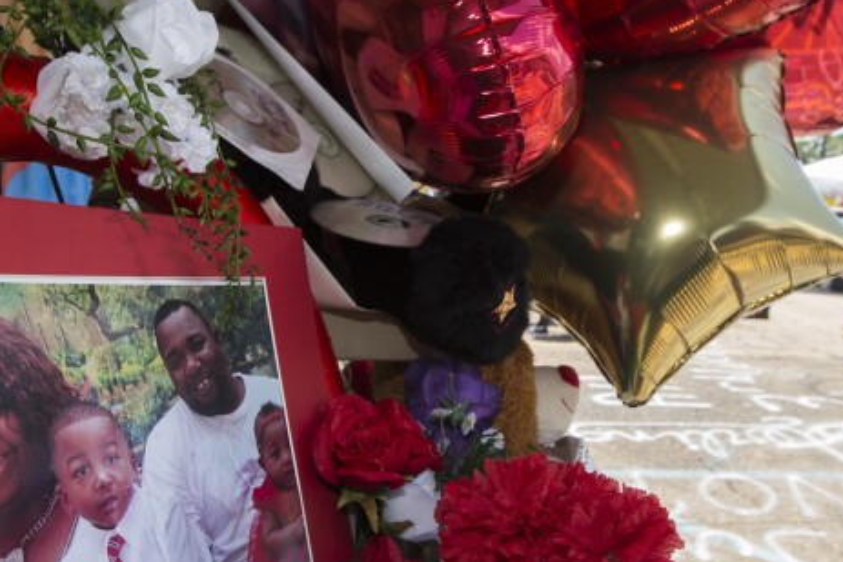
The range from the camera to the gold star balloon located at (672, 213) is 75.9 centimeters.
